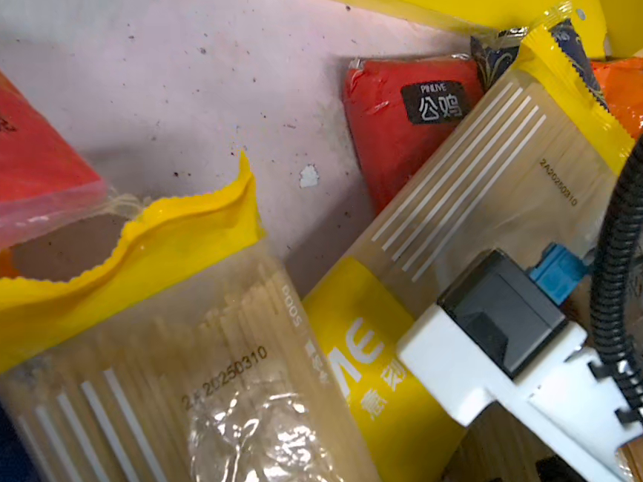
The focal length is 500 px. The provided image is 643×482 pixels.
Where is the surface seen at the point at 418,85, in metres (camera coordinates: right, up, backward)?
(0.049, 0.072, -0.249)

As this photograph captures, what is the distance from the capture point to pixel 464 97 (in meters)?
0.260

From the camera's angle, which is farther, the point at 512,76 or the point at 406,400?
the point at 512,76

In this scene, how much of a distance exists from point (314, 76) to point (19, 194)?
0.178 m

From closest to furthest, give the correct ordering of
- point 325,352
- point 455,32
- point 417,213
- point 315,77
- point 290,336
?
point 290,336, point 325,352, point 417,213, point 315,77, point 455,32

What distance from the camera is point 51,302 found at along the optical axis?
115mm

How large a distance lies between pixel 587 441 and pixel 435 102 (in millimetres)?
166

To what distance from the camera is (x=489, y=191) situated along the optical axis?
21.2 centimetres

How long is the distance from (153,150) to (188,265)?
0.306ft

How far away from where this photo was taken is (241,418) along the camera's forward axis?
0.461 feet

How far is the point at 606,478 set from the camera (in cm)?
12.9

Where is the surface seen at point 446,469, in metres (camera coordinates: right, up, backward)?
(0.052, -0.087, -0.203)

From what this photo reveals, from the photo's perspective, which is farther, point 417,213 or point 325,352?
point 417,213

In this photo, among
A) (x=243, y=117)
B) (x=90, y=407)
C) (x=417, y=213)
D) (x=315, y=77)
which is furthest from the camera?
(x=315, y=77)

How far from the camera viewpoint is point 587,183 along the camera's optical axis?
0.239m

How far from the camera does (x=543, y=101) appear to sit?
0.781ft

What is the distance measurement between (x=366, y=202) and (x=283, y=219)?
4.7 cm

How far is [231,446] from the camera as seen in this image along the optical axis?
0.454ft

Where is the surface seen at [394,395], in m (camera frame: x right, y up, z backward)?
(0.026, -0.050, -0.173)

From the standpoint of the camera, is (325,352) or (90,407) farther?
(325,352)

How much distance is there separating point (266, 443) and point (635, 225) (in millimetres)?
109

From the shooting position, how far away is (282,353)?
0.486 feet

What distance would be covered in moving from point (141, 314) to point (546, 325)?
108 mm
